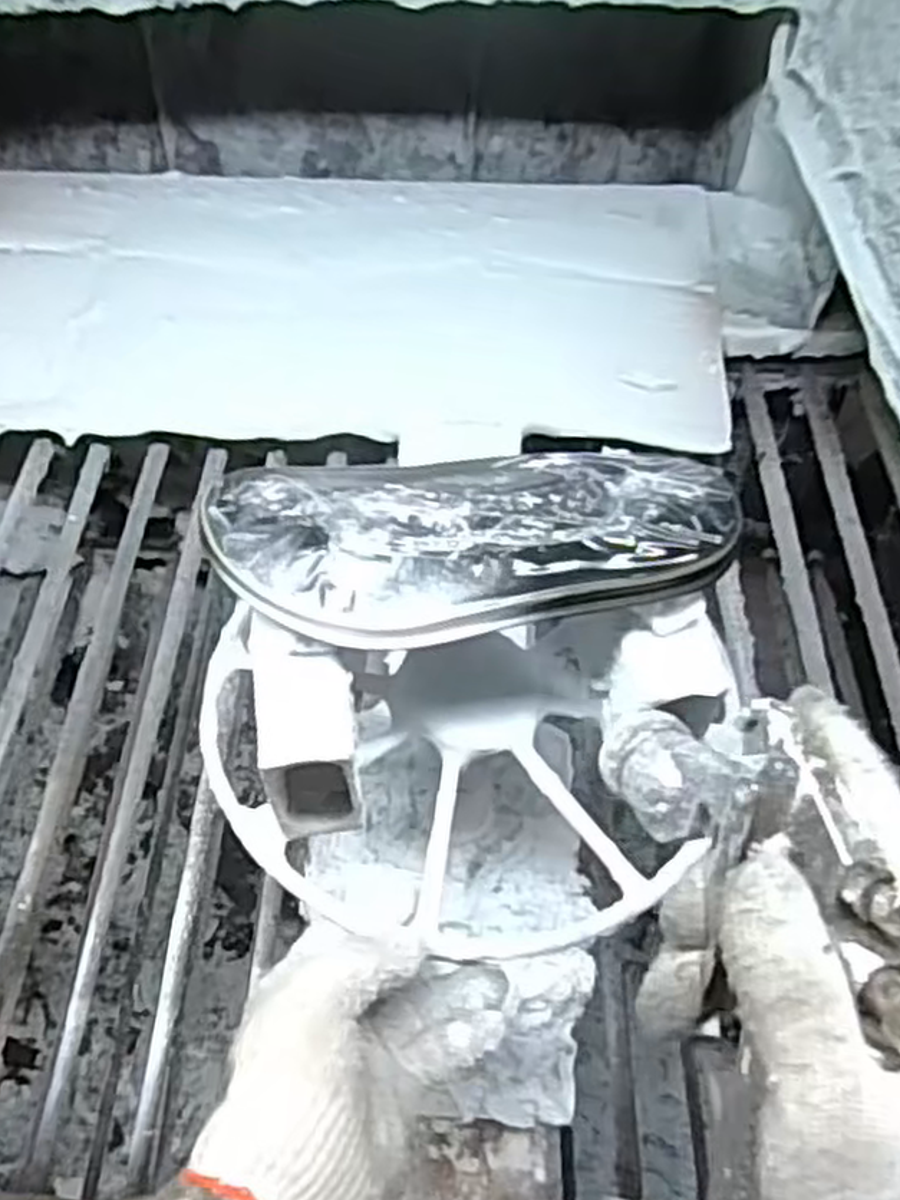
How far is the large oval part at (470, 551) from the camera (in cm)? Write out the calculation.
Edges: (209, 557), (741, 530)
True size ≈ 23.6 cm
Size in pixels = √((741 - 209)² + (557 - 530)²) = 533 px
Focal length ≈ 1030 px
Distance from the camera = focal length × true size / size in pixels = 1030 × 23.6 / 533 = 45.6 cm
